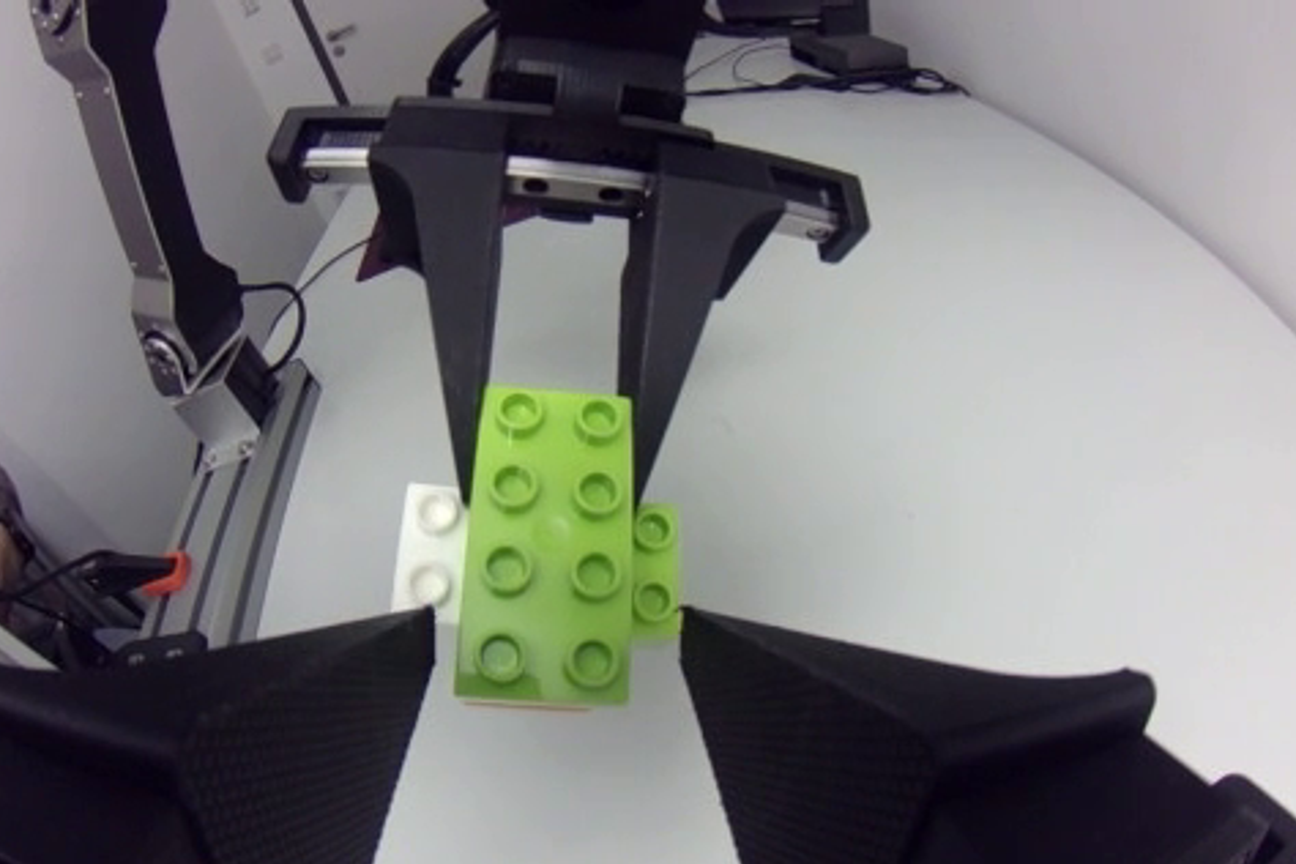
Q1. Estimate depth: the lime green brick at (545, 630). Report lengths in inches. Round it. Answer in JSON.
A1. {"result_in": 4}

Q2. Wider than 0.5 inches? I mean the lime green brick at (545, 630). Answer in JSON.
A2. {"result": true}

